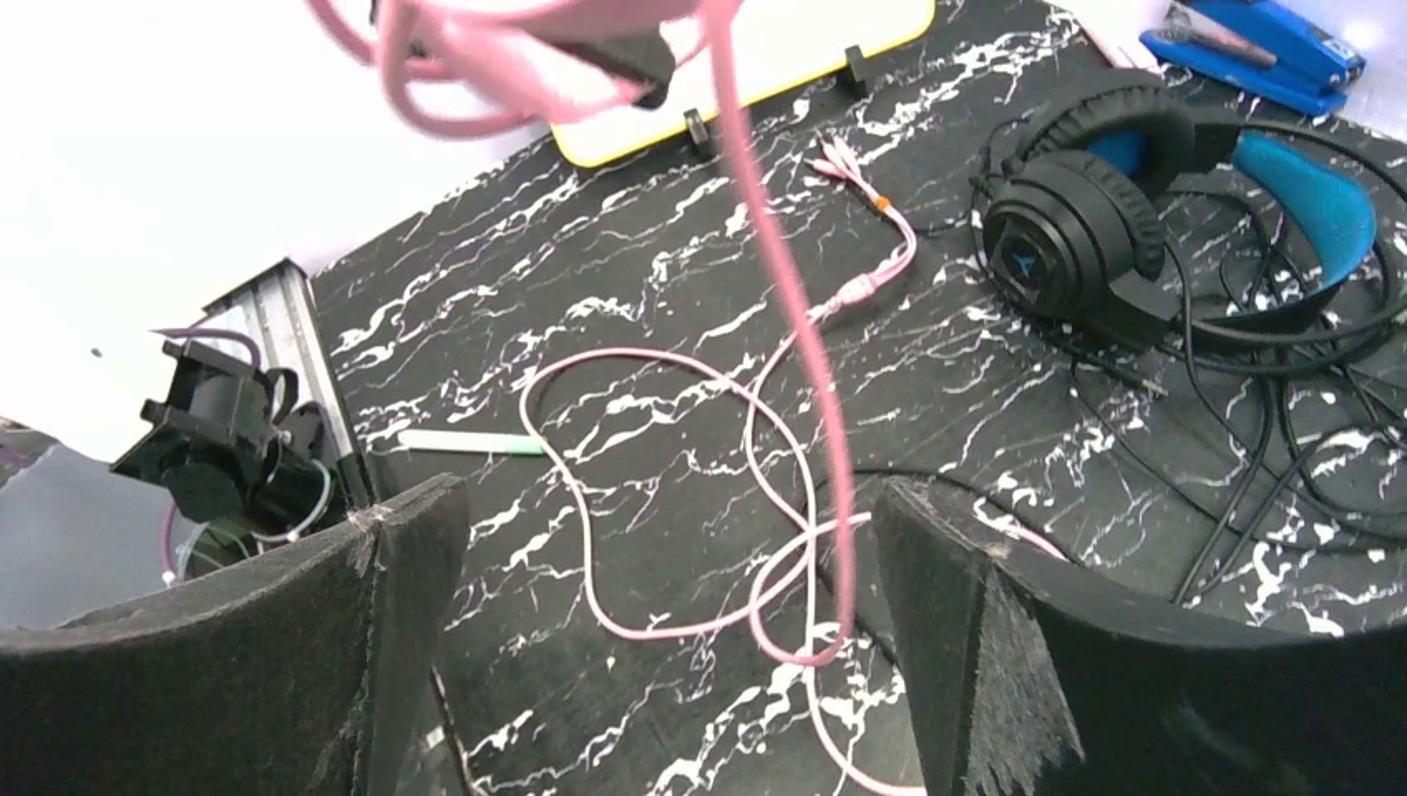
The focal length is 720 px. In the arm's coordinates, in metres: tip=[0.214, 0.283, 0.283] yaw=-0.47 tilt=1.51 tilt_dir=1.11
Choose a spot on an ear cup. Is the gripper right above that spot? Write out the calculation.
Ear cup: at (1115, 116)
Going straight down, the gripper lands at: (829, 747)
Offset right in the picture: about 0.217 m
Offset up in the picture: about 0.302 m
Picture right, in the arm's axes = (cos(yaw), sin(yaw)) = (cos(-0.47), sin(-0.47)) = (0.892, -0.453)
Picture up, in the arm's axes = (-sin(yaw), cos(yaw)) = (0.453, 0.892)
Move = offset right * picture right + offset up * picture up = 0.217 * (0.892, -0.453) + 0.302 * (0.453, 0.892) = (0.330, 0.171) m
New position = tip + move = (0.214, 0.283) + (0.330, 0.171) = (0.544, 0.454) m
Distance to move = sqrt(0.330^2 + 0.171^2) = 0.372 m
Lined up (within 0.02 m)? 0.372 >= 0.02, so no
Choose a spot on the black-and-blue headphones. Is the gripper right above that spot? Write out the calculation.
Black-and-blue headphones: at (1072, 228)
Going straight down, the gripper lands at: (829, 747)
Offset right in the picture: about 0.172 m
Offset up in the picture: about 0.231 m
Picture right, in the arm's axes = (cos(yaw), sin(yaw)) = (cos(-0.47), sin(-0.47)) = (0.892, -0.453)
Picture up, in the arm's axes = (-sin(yaw), cos(yaw)) = (0.453, 0.892)
Move = offset right * picture right + offset up * picture up = 0.172 * (0.892, -0.453) + 0.231 * (0.453, 0.892) = (0.258, 0.128) m
New position = tip + move = (0.214, 0.283) + (0.258, 0.128) = (0.472, 0.411) m
Distance to move = sqrt(0.258^2 + 0.128^2) = 0.288 m
Lined up (within 0.02 m)? 0.288 >= 0.02, so no
